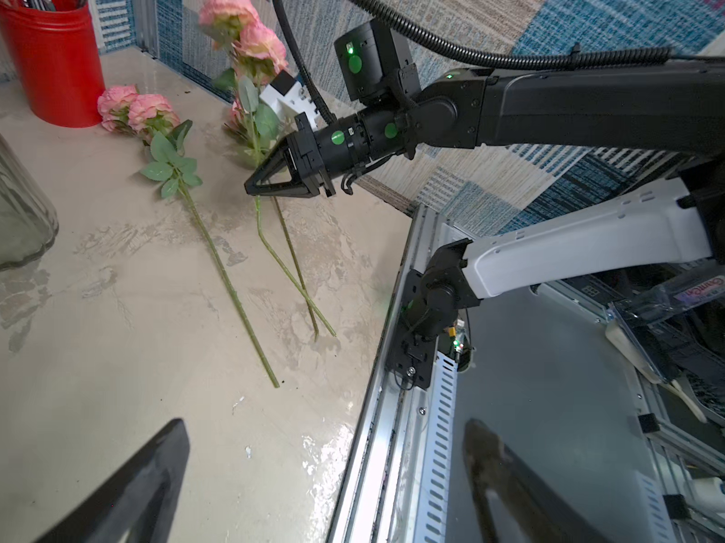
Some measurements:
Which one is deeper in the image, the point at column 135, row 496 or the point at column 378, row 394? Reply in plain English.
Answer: Probably the point at column 378, row 394.
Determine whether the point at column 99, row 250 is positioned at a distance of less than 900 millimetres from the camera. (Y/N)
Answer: Y
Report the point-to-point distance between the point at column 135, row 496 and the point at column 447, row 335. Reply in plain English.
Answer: I'd say 500 millimetres.
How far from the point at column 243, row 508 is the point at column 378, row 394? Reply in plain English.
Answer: My estimate is 200 millimetres.
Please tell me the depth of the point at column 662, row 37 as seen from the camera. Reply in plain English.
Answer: It's roughly 464 millimetres from the lens.
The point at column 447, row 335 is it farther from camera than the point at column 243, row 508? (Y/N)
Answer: Y
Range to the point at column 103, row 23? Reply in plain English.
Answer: Roughly 535 millimetres.
